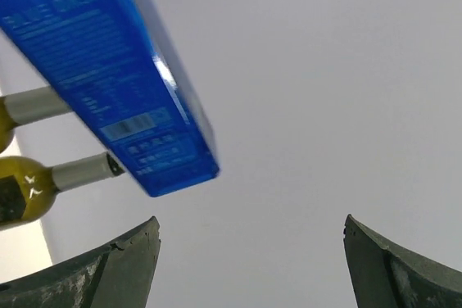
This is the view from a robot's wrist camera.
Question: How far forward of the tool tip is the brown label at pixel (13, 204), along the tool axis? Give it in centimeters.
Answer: I'd say 11.0 centimeters.

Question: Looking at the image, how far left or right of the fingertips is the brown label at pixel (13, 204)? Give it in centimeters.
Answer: Best guess: 24.3 centimeters left.

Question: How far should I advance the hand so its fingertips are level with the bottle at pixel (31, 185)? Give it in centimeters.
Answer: 12.7 centimeters from the fingertips.

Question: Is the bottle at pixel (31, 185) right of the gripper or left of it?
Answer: The bottle at pixel (31, 185)? left.

